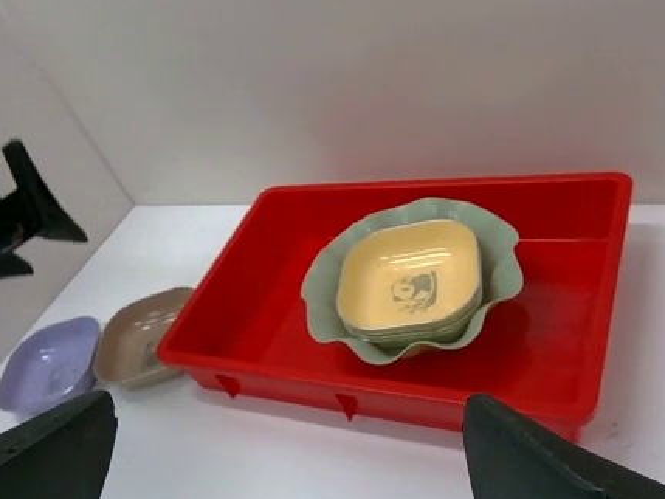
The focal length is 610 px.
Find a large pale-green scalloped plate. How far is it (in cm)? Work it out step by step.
Position in the image: (498, 237)
Edge pixels: (306, 302), (515, 258)
Span in pixels = √((515 − 306)² + (302 − 258)²) = 214 px
Actual span ≈ 21.0 cm
Distance from the camera = focal length × actual span ÷ span in pixels = 610 × 21.0 ÷ 214 = 59.9 cm
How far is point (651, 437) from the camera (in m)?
0.483
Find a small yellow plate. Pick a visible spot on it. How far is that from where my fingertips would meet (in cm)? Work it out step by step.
Where the fingertips would meet: at (285, 405), depth ≈ 14.9 cm
Small yellow plate: at (408, 276), depth ≈ 65.4 cm
Ahead = object depth − fingertip depth = 65.4 − 14.9 = 50.5 cm
Right of the fingertips ≈ 11.2 cm
Down from the fingertips ≈ -7.4 cm
Straight-line distance = √(ahead² + right² + down²) = √(50.5² + 11.2² + (-7.4)²) = 52.3 cm
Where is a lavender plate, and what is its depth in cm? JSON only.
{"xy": [50, 369], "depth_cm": 83.0}
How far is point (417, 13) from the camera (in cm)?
59.3
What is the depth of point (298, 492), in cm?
56.4
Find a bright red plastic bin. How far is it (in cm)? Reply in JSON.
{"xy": [239, 338], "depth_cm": 72.6}
